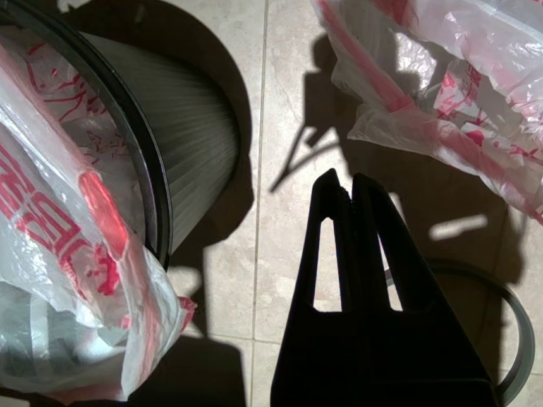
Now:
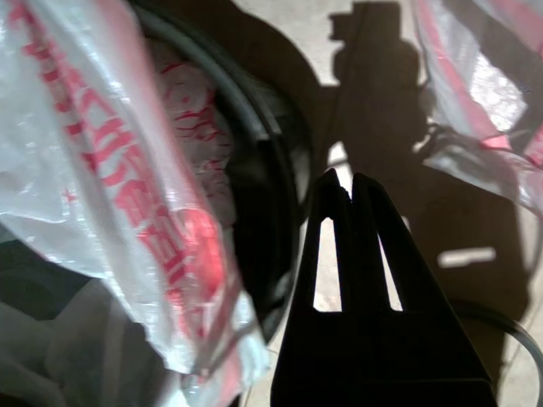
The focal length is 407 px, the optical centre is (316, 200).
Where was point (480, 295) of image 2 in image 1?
[440, 249]
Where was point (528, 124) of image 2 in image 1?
[439, 79]
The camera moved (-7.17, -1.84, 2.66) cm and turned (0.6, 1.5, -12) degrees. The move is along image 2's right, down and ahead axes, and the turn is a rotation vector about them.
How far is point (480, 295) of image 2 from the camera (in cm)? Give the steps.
Same point in image 1: (440, 249)
Lens distortion: small
With the camera's turn undone = (440, 249) rotated by (-0.6, -1.5, 12) degrees = (415, 276)
Disparity in x = 415 − 480 = -65 px
Pixels from centre = 415 − 316 = 99 px
Depth = (focal length × move right − pixels from centre × move ahead) ÷ disparity = (407 × (-7.17) − 99 × 2.66) ÷ (-65) = (-2918.19 − 263.34) ÷ (-65) = -3181.53 ÷ (-65) = 48.9 cm
